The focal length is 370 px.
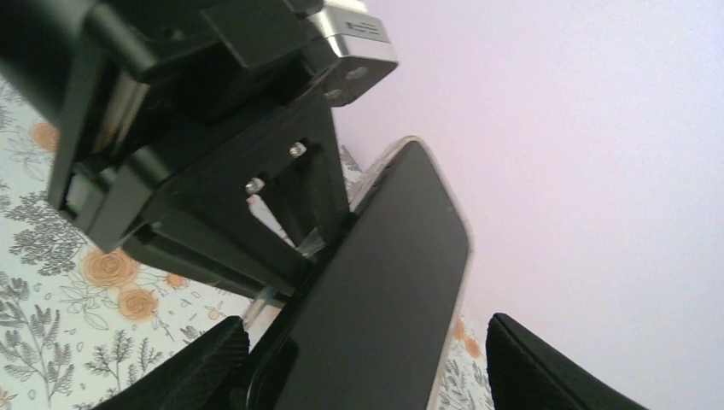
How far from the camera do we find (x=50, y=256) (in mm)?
298

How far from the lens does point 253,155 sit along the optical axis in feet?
0.33

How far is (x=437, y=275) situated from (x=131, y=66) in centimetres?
13.7

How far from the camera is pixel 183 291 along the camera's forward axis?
344 mm

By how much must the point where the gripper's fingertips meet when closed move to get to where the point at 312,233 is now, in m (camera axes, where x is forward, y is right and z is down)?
(0.042, -0.021, -0.024)

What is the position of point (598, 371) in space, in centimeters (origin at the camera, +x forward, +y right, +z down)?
(46.3, 30.0, 20.9)

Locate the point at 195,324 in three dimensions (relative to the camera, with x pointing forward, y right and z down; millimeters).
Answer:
(335, -154, 106)

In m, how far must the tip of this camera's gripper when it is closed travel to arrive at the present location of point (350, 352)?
0.02

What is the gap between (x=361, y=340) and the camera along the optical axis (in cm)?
11.4

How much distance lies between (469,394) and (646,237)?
286mm

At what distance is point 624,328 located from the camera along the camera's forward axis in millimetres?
433

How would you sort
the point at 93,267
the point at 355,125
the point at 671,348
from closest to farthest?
the point at 93,267
the point at 671,348
the point at 355,125

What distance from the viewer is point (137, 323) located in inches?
12.13

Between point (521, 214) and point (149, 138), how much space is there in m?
0.47

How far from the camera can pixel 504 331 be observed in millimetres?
84

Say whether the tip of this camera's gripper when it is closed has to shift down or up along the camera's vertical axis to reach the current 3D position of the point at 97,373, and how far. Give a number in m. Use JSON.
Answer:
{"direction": "down", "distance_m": 0.091}

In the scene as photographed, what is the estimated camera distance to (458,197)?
0.53 metres

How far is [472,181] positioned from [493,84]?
128mm

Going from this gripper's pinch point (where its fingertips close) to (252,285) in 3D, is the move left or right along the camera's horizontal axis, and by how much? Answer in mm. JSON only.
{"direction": "left", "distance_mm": 39}

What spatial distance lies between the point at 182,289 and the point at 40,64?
0.29 meters

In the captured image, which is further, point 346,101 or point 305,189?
point 346,101

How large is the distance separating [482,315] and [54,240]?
0.52 m

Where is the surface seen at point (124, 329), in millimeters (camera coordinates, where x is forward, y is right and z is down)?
(300, -198, 100)

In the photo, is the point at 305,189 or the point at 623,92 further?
the point at 623,92

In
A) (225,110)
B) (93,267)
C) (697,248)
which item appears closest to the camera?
(225,110)

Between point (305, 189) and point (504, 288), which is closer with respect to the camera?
point (305, 189)

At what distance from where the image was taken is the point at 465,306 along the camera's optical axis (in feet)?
1.84
